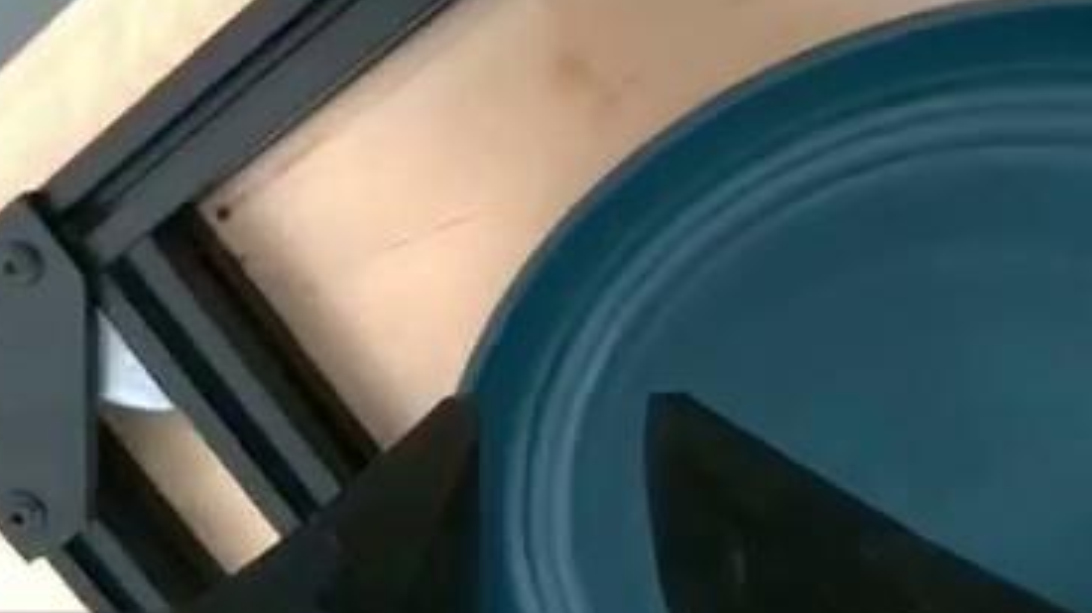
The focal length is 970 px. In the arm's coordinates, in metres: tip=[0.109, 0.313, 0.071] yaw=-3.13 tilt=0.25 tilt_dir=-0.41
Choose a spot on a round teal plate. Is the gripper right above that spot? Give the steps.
Round teal plate: at (1016, 263)
Spot straight below the gripper: (623, 302)
Error right in the picture ~ 0.061 m
Error up in the picture ~ 0.009 m
Picture right, in the arm's axes = (cos(yaw), sin(yaw)) = (cos(-3.13), sin(-3.13)) = (-1.000, -0.012)
Picture up, in the arm's axes = (-sin(yaw), cos(yaw)) = (0.012, -1.000)
Move = error right * picture right + error up * picture up = 0.061 * (-1.000, -0.012) + 0.009 * (0.012, -1.000) = (-0.061, -0.010) m
New position = tip + move = (0.109, 0.313) + (-0.061, -0.010) = (0.048, 0.303) m
Length of the move = sqrt((-0.061)**2 + (-0.010)**2) = 0.062 m
Lined up (within 0.02 m)? 0.062 >= 0.02, so no
